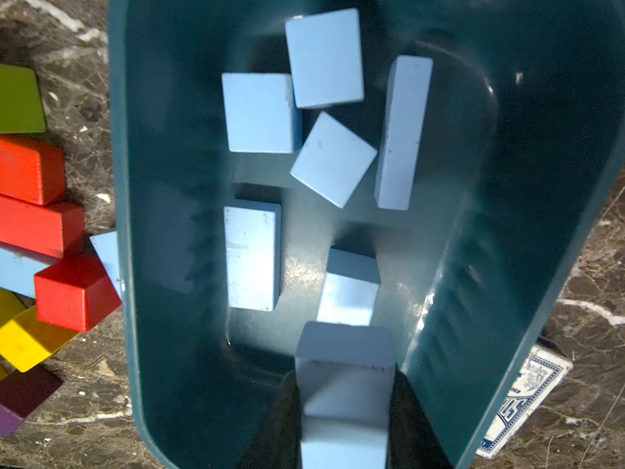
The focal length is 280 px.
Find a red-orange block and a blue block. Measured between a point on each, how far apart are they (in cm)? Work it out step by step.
Red-orange block: pixel (77, 299), depth ~ 16.1 cm
Blue block: pixel (323, 38), depth ~ 11.1 cm
Difference in the image plane ~ 18.2 cm
Depth difference = 16.1 - 11.1 = 5.0 cm
Total distance = sqrt(difference in the image plane**2 + depth difference**2) = sqrt(18.2**2 + 5.0**2) = 18.9 cm
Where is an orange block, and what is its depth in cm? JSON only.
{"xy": [47, 229], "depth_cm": 16.3}
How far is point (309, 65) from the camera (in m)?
0.114
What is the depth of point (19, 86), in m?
0.143
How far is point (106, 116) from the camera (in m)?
0.156
